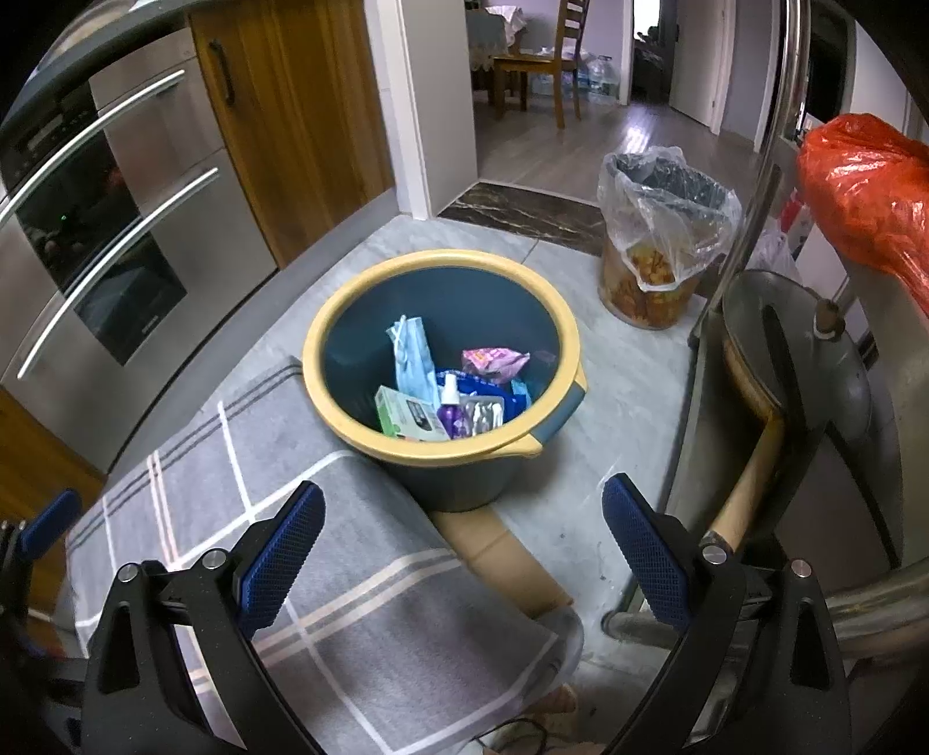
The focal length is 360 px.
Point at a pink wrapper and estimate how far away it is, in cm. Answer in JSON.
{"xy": [498, 365], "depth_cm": 40.7}
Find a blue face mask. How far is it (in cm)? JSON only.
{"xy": [414, 365], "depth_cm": 43.9}
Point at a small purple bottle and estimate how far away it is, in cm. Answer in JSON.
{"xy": [450, 412], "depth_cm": 43.0}
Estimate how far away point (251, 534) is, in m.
0.078
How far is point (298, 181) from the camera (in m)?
0.621
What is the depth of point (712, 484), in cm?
35.8
